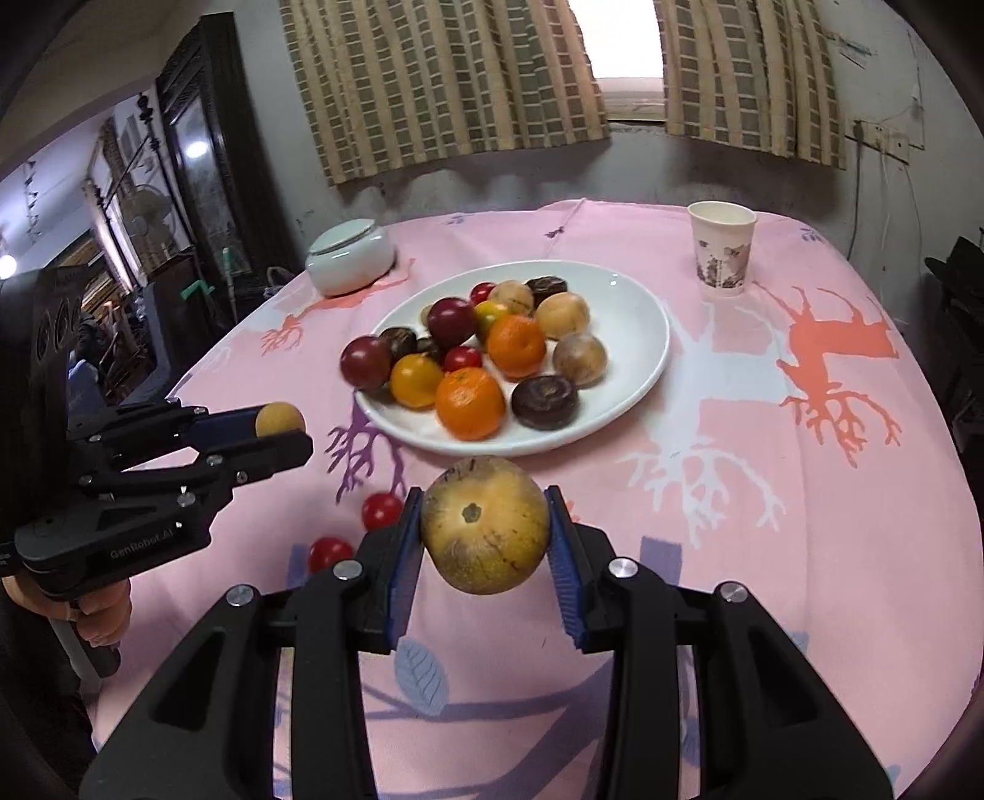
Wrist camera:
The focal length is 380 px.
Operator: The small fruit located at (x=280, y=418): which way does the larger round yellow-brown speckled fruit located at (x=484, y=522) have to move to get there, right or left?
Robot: left
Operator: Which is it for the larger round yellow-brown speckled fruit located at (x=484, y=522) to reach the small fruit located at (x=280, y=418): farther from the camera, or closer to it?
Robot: farther
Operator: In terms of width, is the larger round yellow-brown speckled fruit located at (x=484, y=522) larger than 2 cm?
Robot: yes
